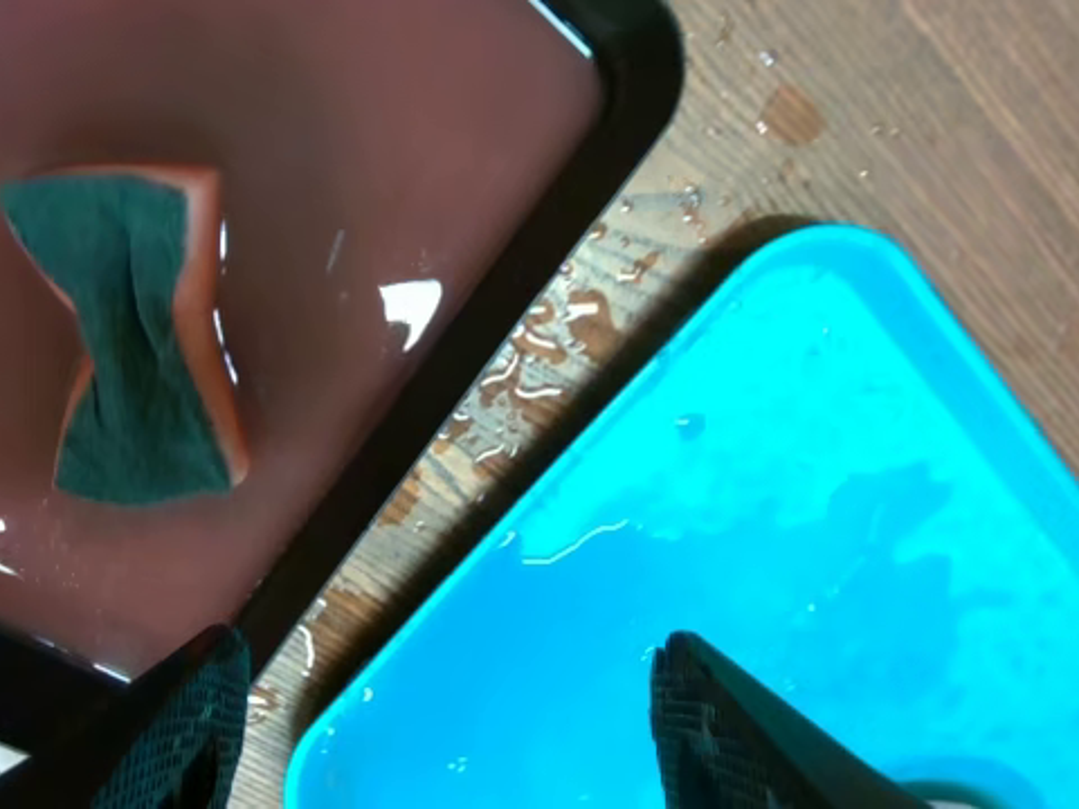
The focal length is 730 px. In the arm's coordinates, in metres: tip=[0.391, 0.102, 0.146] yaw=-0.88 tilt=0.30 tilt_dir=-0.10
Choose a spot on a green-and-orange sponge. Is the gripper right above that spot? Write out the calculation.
Green-and-orange sponge: at (138, 338)
Where the gripper would land: (352, 400)
Offset right in the image: about -0.058 m
Offset up in the image: about 0.025 m
Image right, in the arm's axes = (cos(yaw), sin(yaw)) = (cos(-0.88), sin(-0.88)) = (0.637, -0.771)
Image up, in the arm's axes = (-sin(yaw), cos(yaw)) = (0.771, 0.637)
Move = offset right * image right + offset up * image up = -0.058 * (0.637, -0.771) + 0.025 * (0.771, 0.637) = (-0.018, 0.061) m
Goal = tip + move = (0.391, 0.102) + (-0.018, 0.061) = (0.373, 0.163) m
Distance to move = sqrt((-0.018)^2 + 0.061^2) = 0.064 m
Lined up (within 0.02 m)? 0.064 >= 0.02, so no
